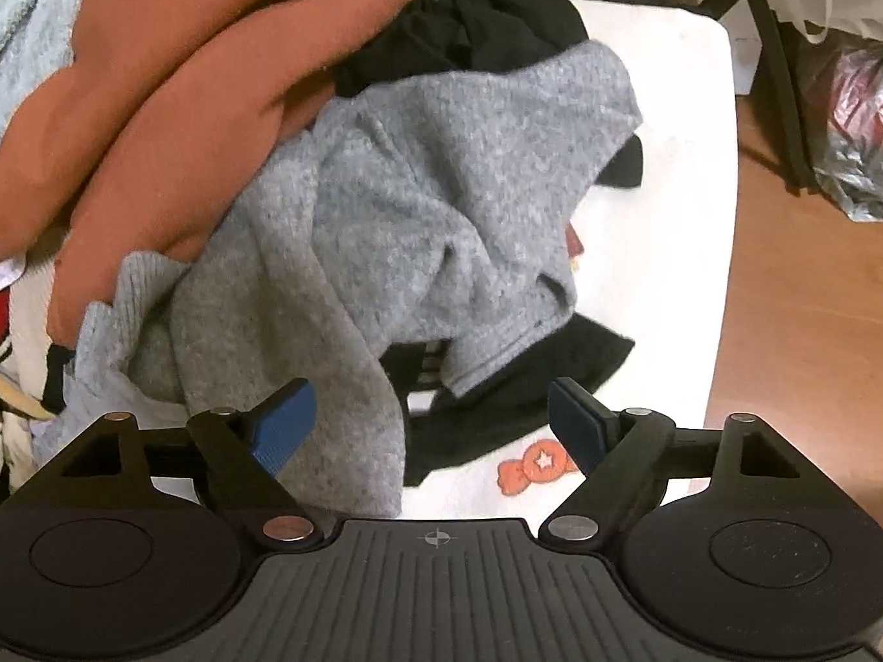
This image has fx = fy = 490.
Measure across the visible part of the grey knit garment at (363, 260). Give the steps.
Real size ≈ 15.2 cm
Opposite edges: (261, 171), (492, 373)
Size in the image = √((492 - 261)² + (373 - 171)²) = 307 px
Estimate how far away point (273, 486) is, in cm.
6.6
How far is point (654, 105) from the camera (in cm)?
32.7
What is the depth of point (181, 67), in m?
0.230
